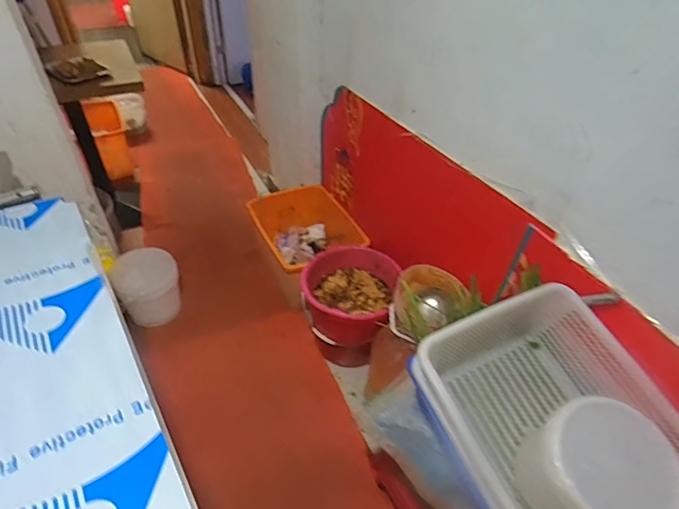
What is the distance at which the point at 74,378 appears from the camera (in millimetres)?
692

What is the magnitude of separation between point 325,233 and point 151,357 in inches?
39.11

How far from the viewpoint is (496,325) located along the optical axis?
916mm

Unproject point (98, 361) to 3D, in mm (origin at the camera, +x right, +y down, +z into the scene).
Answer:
(-405, 180, 716)

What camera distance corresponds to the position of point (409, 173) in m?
1.430

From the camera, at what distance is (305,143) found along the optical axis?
214.7 centimetres

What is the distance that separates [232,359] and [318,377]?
38.2cm

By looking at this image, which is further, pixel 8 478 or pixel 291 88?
pixel 291 88

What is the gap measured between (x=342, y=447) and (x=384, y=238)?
81.4 cm

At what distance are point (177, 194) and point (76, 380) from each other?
190.3 cm

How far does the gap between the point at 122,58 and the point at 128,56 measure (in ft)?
0.091

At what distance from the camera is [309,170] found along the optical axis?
2209 millimetres

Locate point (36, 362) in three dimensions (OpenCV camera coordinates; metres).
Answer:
(-0.502, 0.179, 0.706)

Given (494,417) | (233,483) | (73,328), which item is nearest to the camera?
(73,328)

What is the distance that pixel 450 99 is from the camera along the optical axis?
1.181m

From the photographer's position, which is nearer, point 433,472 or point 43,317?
point 43,317

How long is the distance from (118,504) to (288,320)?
1194 millimetres

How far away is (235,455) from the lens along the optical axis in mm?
1390

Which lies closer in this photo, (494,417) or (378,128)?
(494,417)

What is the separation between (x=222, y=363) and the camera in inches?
67.57

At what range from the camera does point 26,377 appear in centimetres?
68.5

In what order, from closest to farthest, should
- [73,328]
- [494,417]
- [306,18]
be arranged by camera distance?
[73,328], [494,417], [306,18]

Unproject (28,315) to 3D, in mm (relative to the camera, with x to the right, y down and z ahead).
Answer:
(-571, 112, 782)
